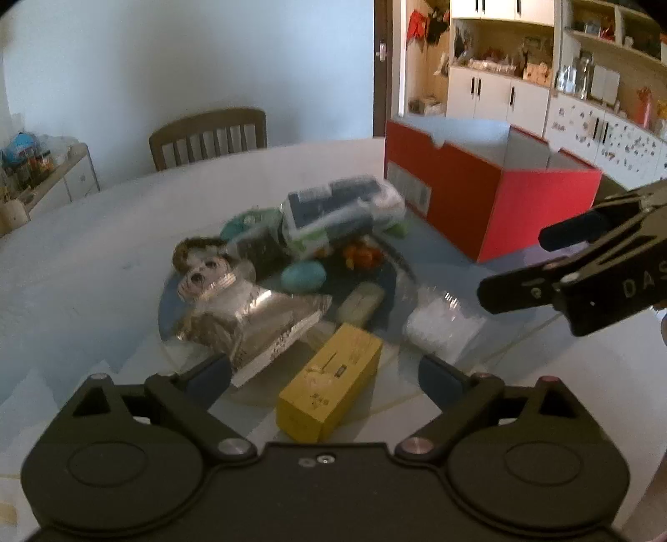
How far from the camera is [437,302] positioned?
0.237 metres

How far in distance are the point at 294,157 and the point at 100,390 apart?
1.875 ft

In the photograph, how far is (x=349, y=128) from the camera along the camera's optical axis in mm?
1346

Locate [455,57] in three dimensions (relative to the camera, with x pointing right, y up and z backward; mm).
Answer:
(1078, 1925, -1936)

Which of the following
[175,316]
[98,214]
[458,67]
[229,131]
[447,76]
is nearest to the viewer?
[175,316]

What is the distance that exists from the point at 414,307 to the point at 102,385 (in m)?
0.239

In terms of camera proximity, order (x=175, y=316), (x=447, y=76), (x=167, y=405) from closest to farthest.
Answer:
(x=167, y=405), (x=175, y=316), (x=447, y=76)

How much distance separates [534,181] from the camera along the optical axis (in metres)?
0.259

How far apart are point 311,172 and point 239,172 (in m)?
0.132

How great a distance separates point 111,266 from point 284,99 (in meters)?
1.135

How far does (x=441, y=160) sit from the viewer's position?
0.309 metres

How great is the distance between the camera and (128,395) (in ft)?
0.257

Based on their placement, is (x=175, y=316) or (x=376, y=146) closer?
(x=175, y=316)

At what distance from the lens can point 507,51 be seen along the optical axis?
1.652 m

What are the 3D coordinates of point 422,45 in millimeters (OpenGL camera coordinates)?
(947, 2406, -2328)

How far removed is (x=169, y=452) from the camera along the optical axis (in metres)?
0.053

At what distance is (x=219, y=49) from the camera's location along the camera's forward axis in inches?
35.66

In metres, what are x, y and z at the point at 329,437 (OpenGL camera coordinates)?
(0.001, -0.095, -0.179)

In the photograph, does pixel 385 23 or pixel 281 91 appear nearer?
pixel 281 91

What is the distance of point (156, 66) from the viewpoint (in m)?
0.844

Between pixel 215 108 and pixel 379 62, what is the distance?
2343 mm

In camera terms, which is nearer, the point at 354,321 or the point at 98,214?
the point at 354,321

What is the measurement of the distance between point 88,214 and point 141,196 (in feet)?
0.398
